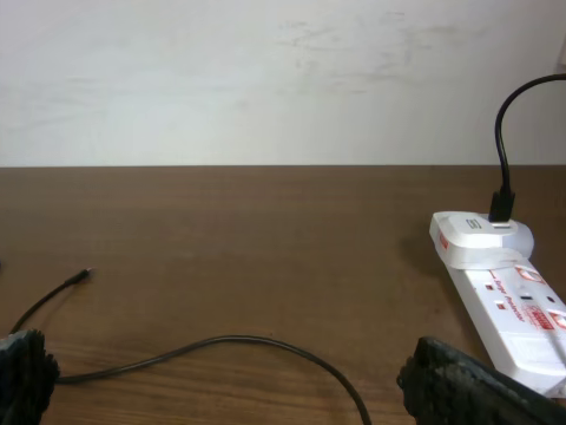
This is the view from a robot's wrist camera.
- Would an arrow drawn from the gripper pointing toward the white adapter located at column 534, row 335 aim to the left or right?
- Right.
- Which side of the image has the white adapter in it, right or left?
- Right.
